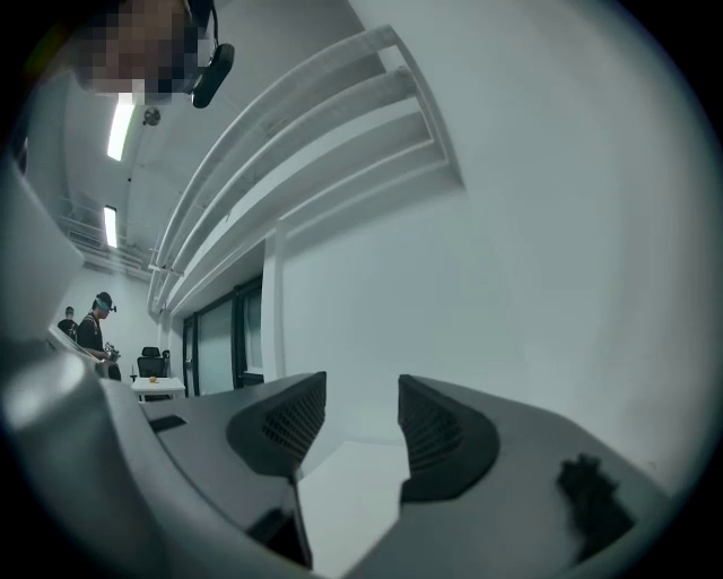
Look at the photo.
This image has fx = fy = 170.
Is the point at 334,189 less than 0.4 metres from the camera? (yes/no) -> No.
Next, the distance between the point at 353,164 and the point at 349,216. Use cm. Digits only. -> 34.7
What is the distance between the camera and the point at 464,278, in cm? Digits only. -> 46.5
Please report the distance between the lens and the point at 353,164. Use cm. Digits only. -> 79.1
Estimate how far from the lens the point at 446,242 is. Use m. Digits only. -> 0.511
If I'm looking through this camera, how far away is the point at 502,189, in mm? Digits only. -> 313
